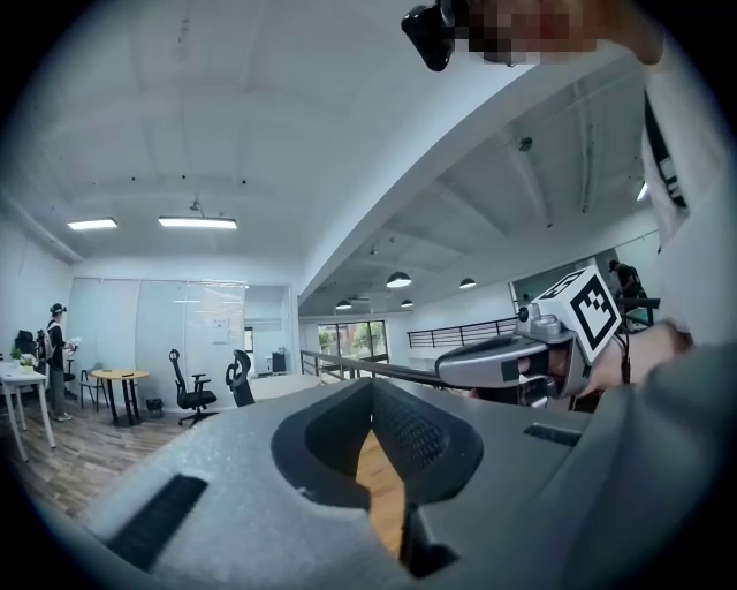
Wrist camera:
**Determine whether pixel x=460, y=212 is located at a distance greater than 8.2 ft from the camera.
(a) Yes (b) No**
(a) Yes

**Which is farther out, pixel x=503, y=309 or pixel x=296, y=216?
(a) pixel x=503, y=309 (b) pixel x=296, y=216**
(a) pixel x=503, y=309

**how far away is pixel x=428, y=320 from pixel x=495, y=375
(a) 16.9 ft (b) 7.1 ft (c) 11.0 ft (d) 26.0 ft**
(d) 26.0 ft

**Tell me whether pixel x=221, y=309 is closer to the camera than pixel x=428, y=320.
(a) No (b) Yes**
(b) Yes

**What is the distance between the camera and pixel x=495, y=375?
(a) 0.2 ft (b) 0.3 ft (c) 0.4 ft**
(c) 0.4 ft

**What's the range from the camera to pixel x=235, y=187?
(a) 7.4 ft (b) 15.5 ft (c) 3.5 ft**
(a) 7.4 ft

